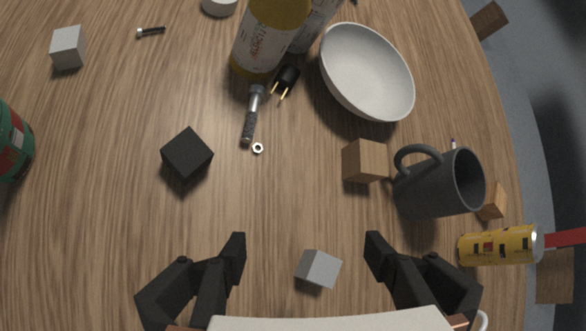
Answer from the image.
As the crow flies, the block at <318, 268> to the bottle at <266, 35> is 22 centimetres.
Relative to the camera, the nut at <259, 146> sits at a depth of 28 centimetres.
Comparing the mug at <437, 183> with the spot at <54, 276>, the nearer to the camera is the spot at <54, 276>.
